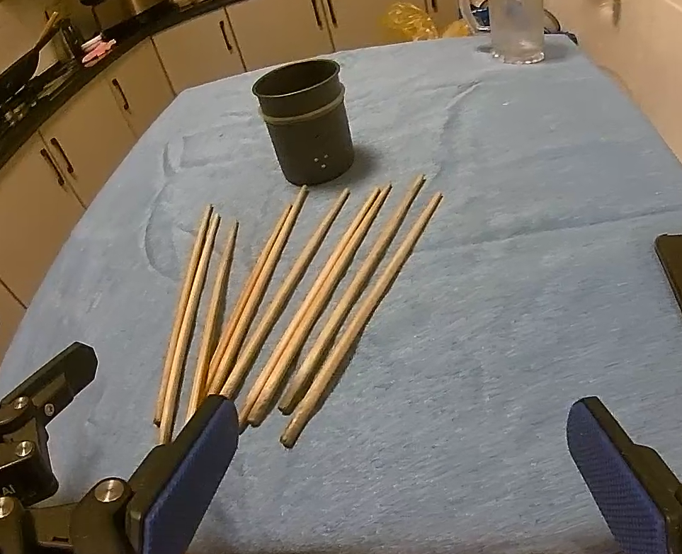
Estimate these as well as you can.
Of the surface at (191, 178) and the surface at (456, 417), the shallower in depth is the surface at (456, 417).
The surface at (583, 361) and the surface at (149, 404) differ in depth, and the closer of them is the surface at (583, 361).
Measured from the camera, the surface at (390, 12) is 79 centimetres away.
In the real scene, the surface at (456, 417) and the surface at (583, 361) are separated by 8 centimetres, point to point.
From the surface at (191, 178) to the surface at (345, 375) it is 33 centimetres.
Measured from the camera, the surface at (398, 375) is 25 centimetres away.
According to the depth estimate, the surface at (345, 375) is 26 centimetres from the camera.
